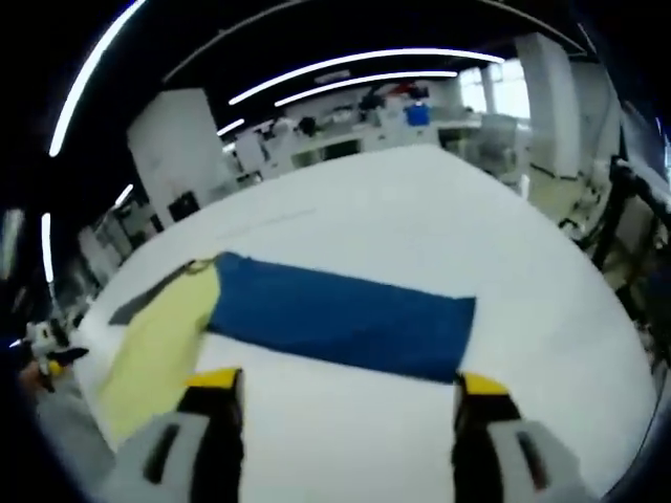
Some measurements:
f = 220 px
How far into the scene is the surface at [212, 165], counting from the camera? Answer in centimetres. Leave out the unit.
248.8
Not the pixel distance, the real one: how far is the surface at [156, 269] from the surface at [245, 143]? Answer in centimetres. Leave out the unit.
210.8
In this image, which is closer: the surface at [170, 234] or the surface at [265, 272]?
surface at [265, 272]
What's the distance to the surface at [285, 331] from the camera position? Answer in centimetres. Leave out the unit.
21.7
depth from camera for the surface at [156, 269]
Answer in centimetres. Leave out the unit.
54.6
